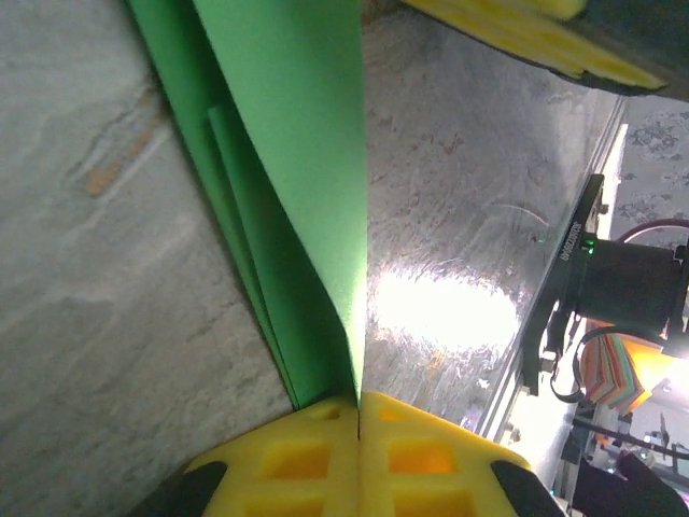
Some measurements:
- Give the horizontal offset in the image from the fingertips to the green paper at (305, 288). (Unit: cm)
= 0.9 left
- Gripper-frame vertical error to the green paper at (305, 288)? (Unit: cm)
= 3.4 up
